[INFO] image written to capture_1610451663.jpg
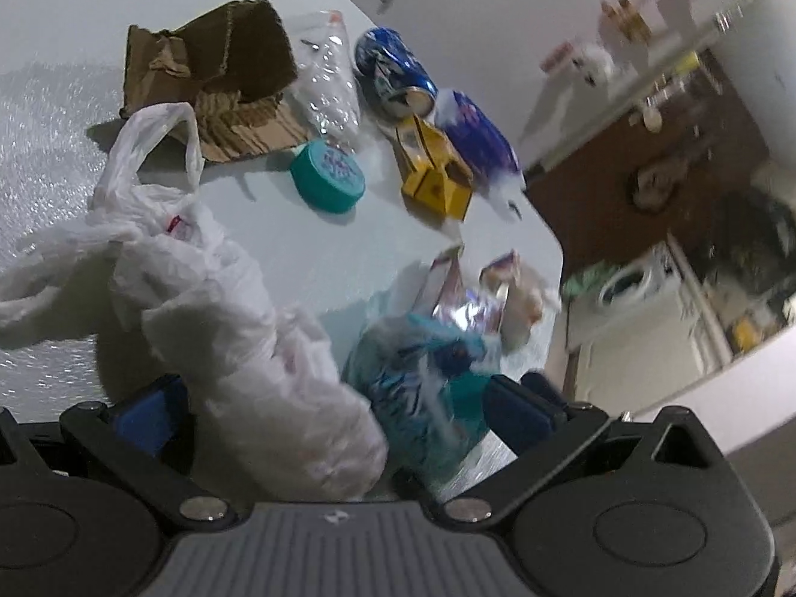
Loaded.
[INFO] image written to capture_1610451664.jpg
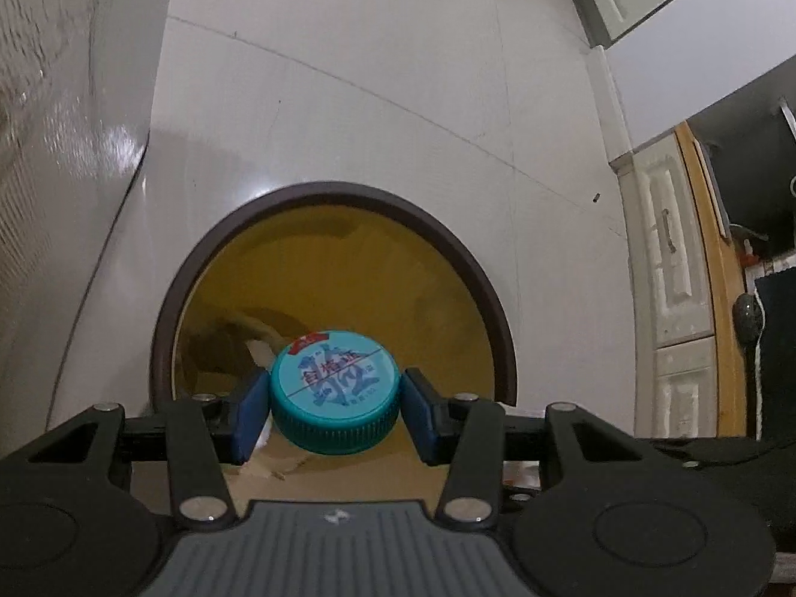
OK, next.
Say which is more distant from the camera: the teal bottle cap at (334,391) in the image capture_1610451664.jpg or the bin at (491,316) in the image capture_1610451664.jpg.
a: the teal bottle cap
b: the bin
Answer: b
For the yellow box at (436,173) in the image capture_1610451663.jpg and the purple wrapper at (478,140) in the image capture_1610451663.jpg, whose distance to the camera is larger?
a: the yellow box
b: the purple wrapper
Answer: b
